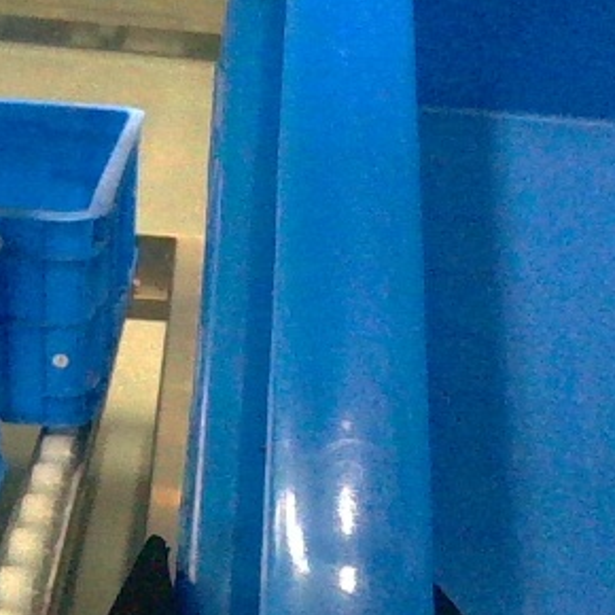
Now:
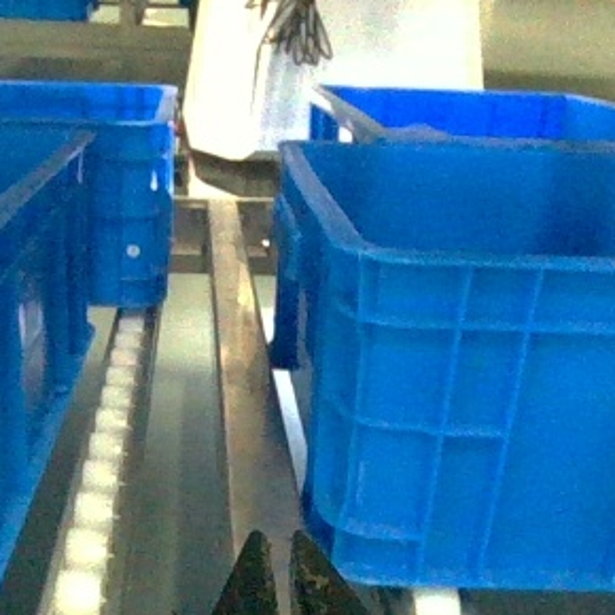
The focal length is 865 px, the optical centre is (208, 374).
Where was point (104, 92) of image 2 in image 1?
[62, 112]
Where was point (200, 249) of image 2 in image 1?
[166, 294]
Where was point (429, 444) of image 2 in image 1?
out of view
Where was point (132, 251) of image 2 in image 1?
[59, 361]
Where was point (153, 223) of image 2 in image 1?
[85, 330]
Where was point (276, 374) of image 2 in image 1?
hidden
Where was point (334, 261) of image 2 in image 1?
out of view
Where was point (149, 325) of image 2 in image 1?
[81, 444]
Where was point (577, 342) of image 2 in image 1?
out of view
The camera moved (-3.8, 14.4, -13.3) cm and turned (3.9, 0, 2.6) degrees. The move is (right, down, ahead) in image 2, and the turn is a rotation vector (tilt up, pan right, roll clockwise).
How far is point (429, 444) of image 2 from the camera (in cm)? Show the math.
In image 1: out of view, so can't triangulate
Estimated depth ≈ 37.2 cm
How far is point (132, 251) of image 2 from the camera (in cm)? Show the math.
In image 1: (59, 361)
Lens distortion: small
Without the rotation = (59, 361) rotated by (-3.9, 0, -2.6) degrees = (60, 427)
Shift in y = 427 - 251 = 176 px
Pixels from centre = 427 - 374 = 53 px
Depth = (focal length × move down - pixels from centre × move ahead) / shift = (865 × 14.4 - 53 × (-13.3)) / 176 = (12456 - (-704.9)) / 176 = 13160.9 / 176 = 74.8 cm
